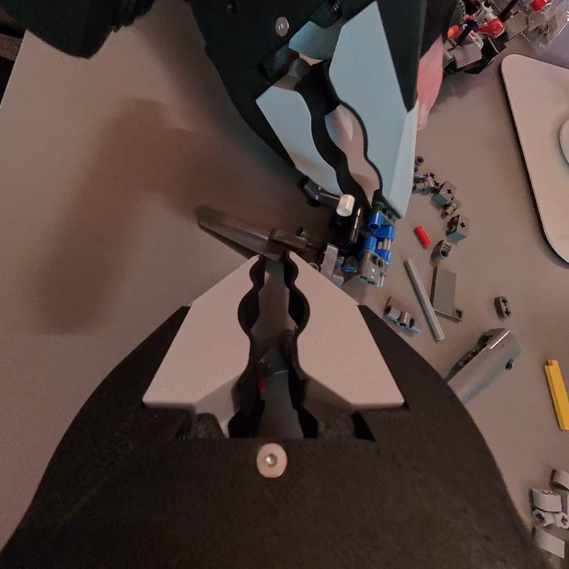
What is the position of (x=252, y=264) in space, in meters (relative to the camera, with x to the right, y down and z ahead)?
(-0.015, -0.009, 0.118)

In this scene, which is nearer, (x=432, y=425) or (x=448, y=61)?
(x=432, y=425)

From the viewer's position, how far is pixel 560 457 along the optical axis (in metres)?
0.177

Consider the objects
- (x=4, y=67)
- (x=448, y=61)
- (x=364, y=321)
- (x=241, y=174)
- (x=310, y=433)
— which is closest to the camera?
(x=364, y=321)

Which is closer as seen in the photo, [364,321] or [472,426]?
[472,426]

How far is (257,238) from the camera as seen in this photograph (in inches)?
6.15

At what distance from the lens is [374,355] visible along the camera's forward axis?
77mm

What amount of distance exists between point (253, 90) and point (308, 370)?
140 mm

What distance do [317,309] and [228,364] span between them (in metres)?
0.037

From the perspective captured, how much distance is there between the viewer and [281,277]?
158 millimetres

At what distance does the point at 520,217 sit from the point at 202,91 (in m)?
0.267

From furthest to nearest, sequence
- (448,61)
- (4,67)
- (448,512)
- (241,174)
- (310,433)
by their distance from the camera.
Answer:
(4,67) > (448,61) > (241,174) > (310,433) > (448,512)

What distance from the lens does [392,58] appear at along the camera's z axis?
0.102m

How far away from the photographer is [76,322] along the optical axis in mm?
126

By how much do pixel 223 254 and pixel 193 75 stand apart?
0.435ft

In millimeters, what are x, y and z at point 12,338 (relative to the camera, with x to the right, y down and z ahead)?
(-128, 25, 117)

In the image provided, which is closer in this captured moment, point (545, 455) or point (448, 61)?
point (545, 455)

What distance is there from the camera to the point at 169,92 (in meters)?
0.168

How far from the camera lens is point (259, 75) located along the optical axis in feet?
0.413

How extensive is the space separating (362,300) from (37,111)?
8.80 inches

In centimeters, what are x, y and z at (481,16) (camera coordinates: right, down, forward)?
(14.3, -19.5, 19.3)

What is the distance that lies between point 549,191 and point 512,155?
0.143 ft

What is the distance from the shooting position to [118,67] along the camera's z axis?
163 mm
